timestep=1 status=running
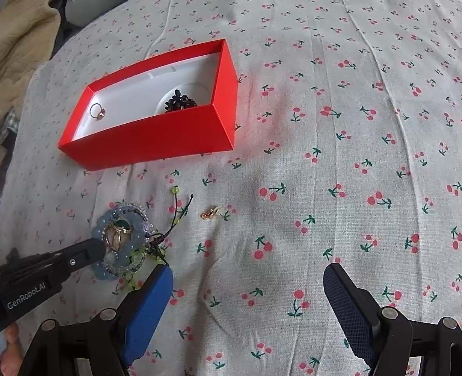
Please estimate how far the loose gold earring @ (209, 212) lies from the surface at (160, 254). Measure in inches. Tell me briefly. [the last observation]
About 2.0 in, straight-line.
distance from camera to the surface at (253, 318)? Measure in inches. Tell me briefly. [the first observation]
Close to 5.1 in.
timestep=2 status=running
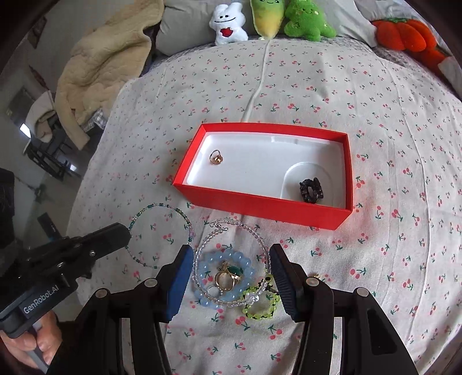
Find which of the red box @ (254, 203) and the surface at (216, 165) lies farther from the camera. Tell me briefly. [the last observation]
The more distant is the surface at (216, 165).
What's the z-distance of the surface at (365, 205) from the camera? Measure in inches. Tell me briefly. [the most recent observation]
I'd say 6.5 in.
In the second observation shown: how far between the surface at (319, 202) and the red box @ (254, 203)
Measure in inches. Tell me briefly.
About 2.5 in, straight-line.
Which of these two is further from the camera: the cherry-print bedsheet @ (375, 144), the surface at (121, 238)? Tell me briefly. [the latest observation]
The cherry-print bedsheet @ (375, 144) is the farther one.
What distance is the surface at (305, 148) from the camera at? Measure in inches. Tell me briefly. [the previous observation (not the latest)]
The depth is 6.7 in.
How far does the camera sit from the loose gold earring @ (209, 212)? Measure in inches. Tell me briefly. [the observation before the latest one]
7.0 in.
